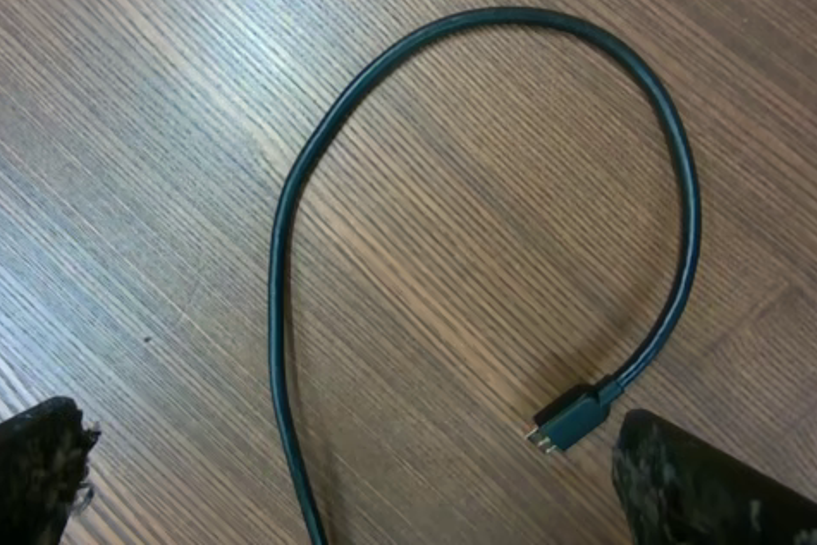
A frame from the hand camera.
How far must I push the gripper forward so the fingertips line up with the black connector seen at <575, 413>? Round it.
7 cm

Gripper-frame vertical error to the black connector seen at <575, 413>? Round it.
Down: 6 cm

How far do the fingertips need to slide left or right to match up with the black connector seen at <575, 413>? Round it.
Right: 7 cm

